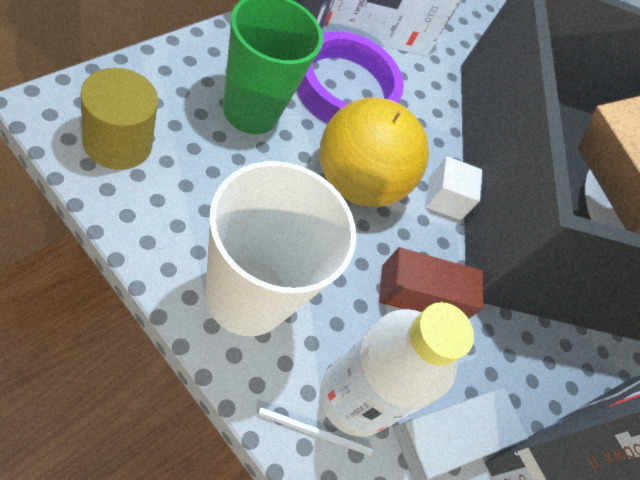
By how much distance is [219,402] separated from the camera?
39.5 cm

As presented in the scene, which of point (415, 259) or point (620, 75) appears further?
point (620, 75)

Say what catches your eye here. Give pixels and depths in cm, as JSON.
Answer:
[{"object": "bottle", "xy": [395, 368], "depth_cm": 33.0}, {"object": "cup", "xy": [262, 75], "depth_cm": 43.6}]

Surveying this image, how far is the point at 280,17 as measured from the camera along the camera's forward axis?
46.5 centimetres

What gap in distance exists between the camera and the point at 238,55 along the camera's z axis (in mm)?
433

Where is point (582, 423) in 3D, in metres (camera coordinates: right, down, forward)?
(0.157, 0.110, 0.372)

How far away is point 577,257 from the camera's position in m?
0.422

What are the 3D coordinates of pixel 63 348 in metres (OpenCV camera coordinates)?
(-0.486, 0.206, 1.178)

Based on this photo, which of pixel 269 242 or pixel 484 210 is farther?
pixel 484 210

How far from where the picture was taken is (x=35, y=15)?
77.7cm

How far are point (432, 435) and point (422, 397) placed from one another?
8.4 cm

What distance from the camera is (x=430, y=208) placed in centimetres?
52.2

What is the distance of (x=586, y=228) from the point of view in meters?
0.397

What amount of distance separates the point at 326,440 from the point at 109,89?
27.4 cm

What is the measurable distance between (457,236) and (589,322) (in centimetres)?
12.6

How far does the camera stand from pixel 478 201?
0.502m

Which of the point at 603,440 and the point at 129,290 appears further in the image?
the point at 129,290
